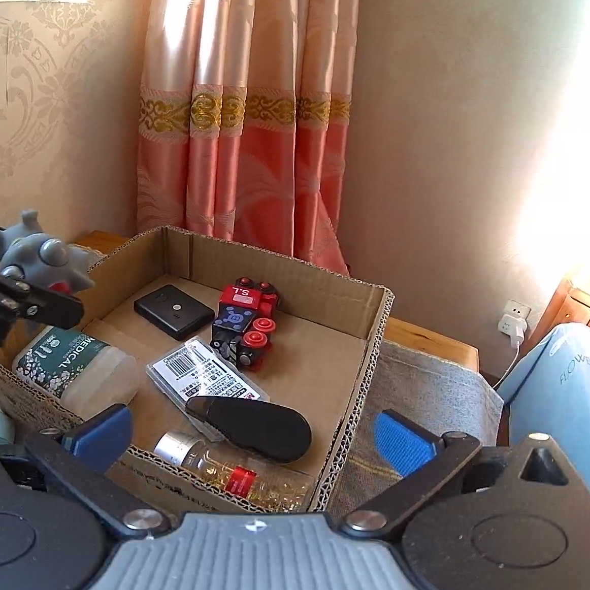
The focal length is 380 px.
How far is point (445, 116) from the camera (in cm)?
77.2
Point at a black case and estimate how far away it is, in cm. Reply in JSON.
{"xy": [182, 321], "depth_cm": 35.0}
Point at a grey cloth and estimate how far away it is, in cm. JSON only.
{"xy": [444, 396], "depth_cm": 33.0}
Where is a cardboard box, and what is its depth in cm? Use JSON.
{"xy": [331, 319], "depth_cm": 37.6}
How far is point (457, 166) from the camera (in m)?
0.828
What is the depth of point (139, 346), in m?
0.329
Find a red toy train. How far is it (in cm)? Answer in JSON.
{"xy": [243, 325], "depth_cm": 32.1}
